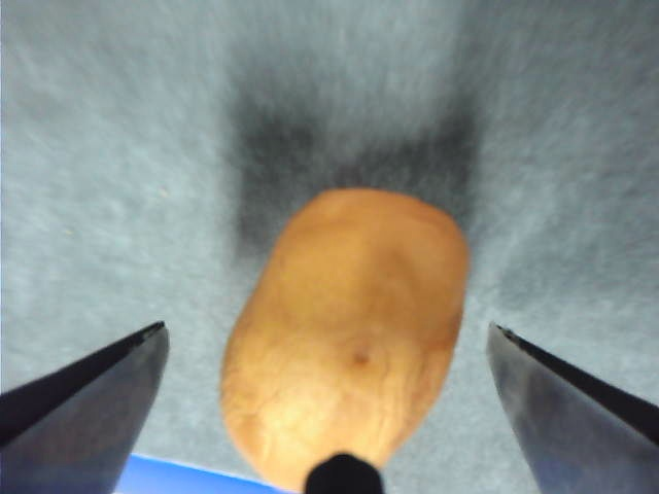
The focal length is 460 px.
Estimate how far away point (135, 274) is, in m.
0.167
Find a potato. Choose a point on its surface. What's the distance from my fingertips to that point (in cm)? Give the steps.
Where the fingertips would meet: at (337, 335), depth ~ 13.4 cm
Potato: at (340, 352), depth ~ 9.9 cm
Ahead = object depth - fingertip depth = 9.9 - 13.4 = -3.5 cm
Right of the fingertips ~ 0.1 cm
Down from the fingertips ~ -0.3 cm
Total distance = sqrt(ahead**2 + right**2 + down**2) = sqrt((-3.5)**2 + 0.1**2 + (-0.3)**2) = 3.5 cm
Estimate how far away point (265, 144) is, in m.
0.147
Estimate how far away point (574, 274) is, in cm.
14.4
